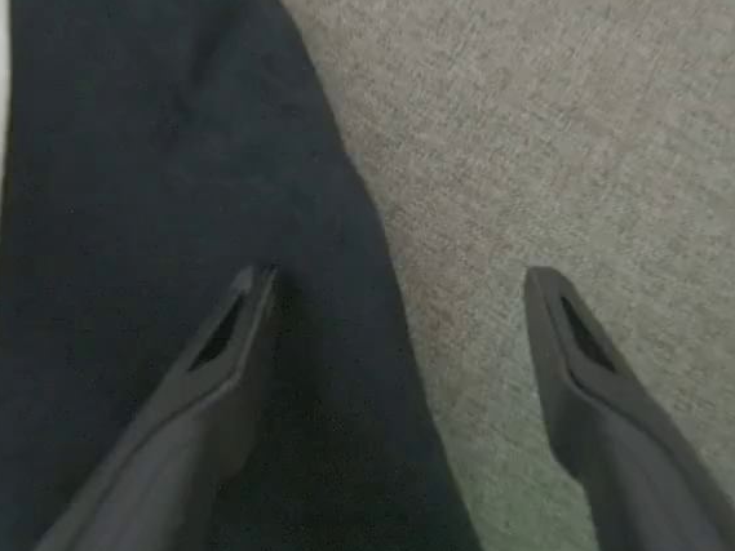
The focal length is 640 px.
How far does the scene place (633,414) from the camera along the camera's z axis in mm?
80

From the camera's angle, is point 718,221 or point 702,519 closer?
point 702,519

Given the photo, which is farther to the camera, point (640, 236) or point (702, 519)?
point (640, 236)

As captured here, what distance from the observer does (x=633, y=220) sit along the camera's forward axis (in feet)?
0.454

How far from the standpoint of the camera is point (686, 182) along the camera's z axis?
0.468 ft

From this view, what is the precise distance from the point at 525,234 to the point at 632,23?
6.7 cm

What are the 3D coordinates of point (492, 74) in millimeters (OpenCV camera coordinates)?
(29, -46, 143)

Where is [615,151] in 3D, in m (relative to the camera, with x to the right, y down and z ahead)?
(0.057, -0.028, 0.142)

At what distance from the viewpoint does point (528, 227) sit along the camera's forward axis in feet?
0.440

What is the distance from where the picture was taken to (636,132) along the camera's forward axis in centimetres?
14.4

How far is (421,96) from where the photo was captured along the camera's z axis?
5.42 inches

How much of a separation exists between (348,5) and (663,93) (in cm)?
7.9

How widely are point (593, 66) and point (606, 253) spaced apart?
0.047m

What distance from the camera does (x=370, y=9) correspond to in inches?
5.58

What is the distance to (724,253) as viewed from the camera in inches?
5.48

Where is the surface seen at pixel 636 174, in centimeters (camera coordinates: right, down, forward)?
(6.1, -2.3, 14.1)

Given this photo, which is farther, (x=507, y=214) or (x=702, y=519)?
(x=507, y=214)

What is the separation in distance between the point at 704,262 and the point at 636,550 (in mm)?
89

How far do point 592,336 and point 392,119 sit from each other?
0.214 ft

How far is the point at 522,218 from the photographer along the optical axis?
13.5 cm
